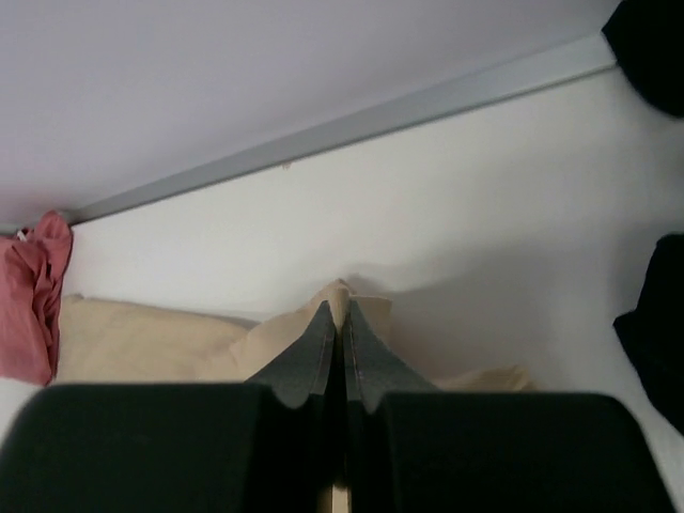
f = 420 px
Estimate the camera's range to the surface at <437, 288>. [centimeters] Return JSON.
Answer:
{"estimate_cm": 25.7}
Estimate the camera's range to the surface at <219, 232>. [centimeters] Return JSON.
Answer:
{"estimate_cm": 39.0}
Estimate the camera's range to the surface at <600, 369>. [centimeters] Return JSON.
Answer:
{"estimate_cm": 20.6}
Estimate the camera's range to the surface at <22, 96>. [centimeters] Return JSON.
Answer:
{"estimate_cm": 28.6}
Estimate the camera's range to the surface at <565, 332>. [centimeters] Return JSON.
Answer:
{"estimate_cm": 21.5}
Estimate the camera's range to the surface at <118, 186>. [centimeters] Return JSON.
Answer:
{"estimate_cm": 51.4}
